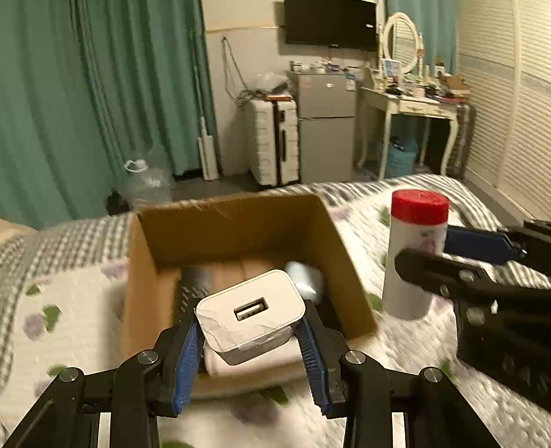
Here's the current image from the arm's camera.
Say whether the point at (405, 48) is located less than 3 m from the camera that shot this.
=> yes
From this vantage point, how far off is the point at (38, 342)? In m, please.
=> 0.23 m
Distance of the point at (405, 48) relative to the point at (130, 206)? In m, please.
=> 2.34 m
Tell me: the point at (207, 147) or the point at (157, 65), which is nearer the camera?
=> the point at (157, 65)
am i right that the point at (130, 206) is further from camera than the point at (470, 130)
=> no
The point at (107, 102) is how far from the camera? In m, please.
=> 1.63 m
